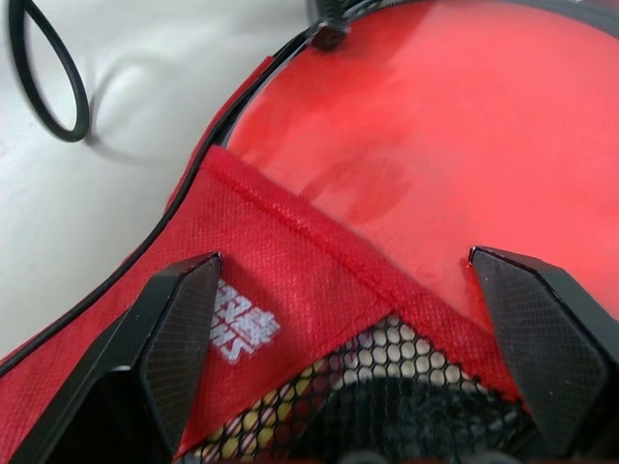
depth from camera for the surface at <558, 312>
0.068 m.
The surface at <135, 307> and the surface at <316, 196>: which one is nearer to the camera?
The surface at <135, 307>.
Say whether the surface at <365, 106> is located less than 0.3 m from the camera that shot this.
Yep.
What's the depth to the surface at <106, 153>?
0.173 m.
